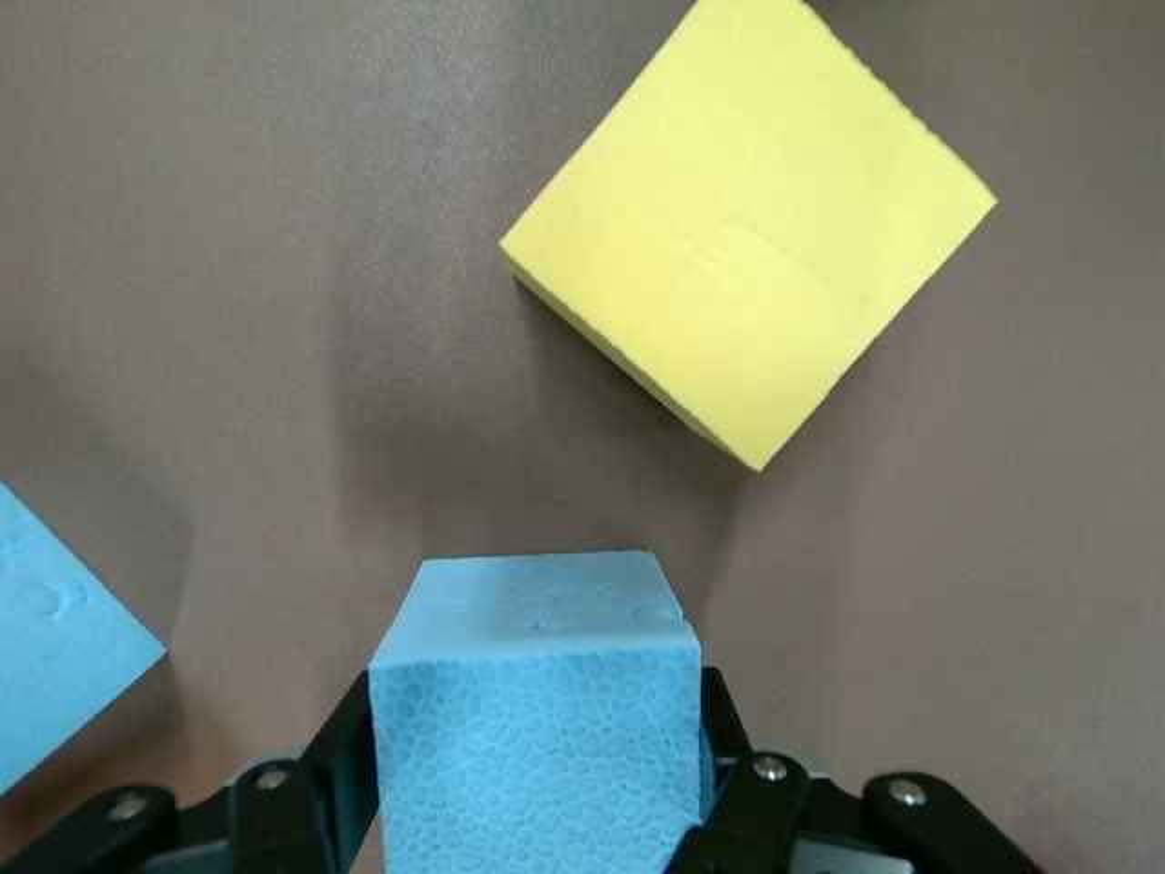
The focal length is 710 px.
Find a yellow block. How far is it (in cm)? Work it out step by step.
Pixel: (758, 204)
Edges: (617, 104), (880, 328)
Apparent size = √((880 - 617)² + (328 - 104)²) = 345 px
Real size ≈ 5.7 cm
Depth = focal length × real size / apparent size = 710 × 5.7 / 345 = 11.7 cm
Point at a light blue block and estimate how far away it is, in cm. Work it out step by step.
Pixel: (536, 678)
Edges: (374, 712), (699, 712)
Apparent size = 699 - 374 = 325 px
Real size ≈ 5.6 cm
Depth = focal length × real size / apparent size = 710 × 5.6 / 325 = 12.2 cm
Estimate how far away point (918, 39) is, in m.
0.170
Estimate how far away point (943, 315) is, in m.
0.181
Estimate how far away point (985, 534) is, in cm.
19.0
